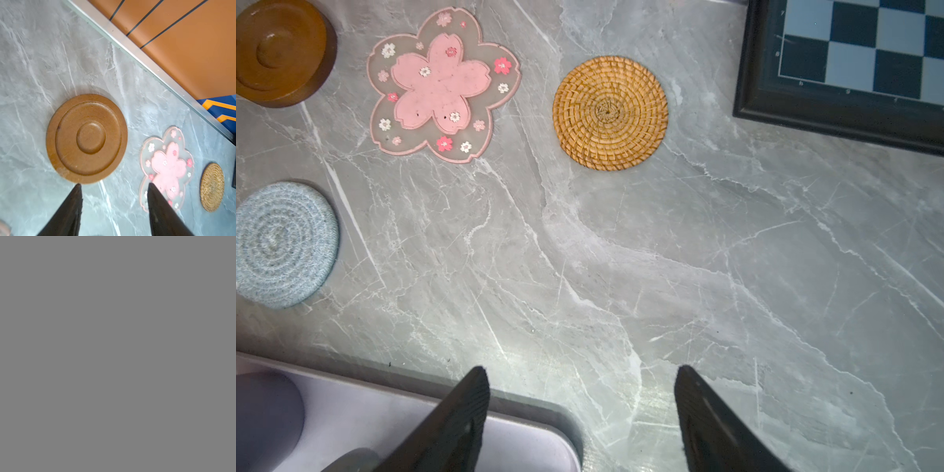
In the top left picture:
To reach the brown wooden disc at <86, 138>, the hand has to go left.
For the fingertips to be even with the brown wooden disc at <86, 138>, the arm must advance 8.3 centimeters.
